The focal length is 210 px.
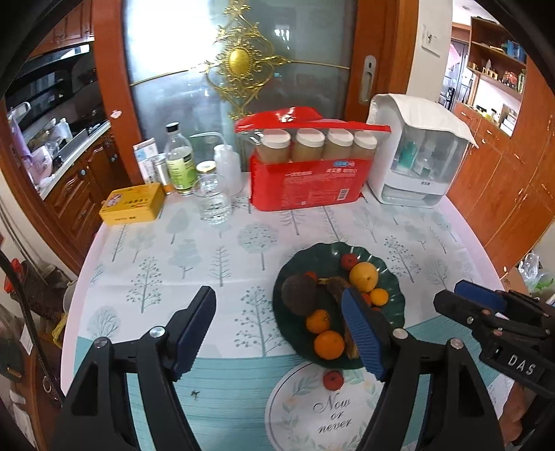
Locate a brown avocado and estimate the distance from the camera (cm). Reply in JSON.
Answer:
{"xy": [298, 295], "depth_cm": 30.9}

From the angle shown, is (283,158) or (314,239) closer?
(283,158)

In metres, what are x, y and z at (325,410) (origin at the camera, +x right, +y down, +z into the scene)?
(0.075, 0.266, 0.237)

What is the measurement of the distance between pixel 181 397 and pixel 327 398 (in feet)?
0.75

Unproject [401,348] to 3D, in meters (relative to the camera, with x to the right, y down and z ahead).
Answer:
(0.048, 0.044, 0.063)

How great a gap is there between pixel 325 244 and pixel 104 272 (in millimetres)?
503

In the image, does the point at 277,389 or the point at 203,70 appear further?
the point at 203,70

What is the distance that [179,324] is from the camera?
7.9 centimetres

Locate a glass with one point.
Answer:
[213,202]

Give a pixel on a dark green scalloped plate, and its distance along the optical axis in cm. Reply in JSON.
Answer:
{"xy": [305, 260], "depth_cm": 39.8}

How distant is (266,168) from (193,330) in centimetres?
35.4

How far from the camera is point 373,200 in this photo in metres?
0.55

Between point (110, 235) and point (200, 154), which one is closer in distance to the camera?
point (110, 235)

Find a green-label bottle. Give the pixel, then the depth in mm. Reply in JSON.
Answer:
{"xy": [179, 162], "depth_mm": 466}

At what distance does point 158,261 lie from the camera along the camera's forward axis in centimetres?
40.5

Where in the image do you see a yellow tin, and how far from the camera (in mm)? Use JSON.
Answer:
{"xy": [134, 202], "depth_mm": 458}

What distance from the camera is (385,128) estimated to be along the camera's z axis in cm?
38.9

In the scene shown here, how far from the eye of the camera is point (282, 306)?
0.34 metres

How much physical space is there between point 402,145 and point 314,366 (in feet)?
1.62

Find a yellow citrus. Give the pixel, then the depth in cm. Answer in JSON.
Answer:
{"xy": [363, 277], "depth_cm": 34.1}

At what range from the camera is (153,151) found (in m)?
0.51

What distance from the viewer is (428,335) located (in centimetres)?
30.4

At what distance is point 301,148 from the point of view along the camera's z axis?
15.08 inches
